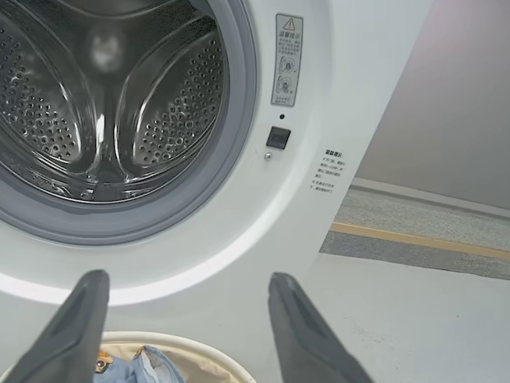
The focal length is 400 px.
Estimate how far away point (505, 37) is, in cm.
120.2
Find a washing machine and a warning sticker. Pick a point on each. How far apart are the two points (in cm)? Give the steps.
Washing machine: pixel (44, 115), depth ≈ 70.4 cm
Warning sticker: pixel (289, 23), depth ≈ 36.1 cm
Difference in the image plane ≈ 35.6 cm
Depth difference = 70.4 - 36.1 = 34.3 cm
Straight-line distance = √(difference in the image plane² + depth difference²) = √(35.6² + 34.3²) = 49.4 cm
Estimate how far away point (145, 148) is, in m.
0.75
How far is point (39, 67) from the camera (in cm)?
65.6
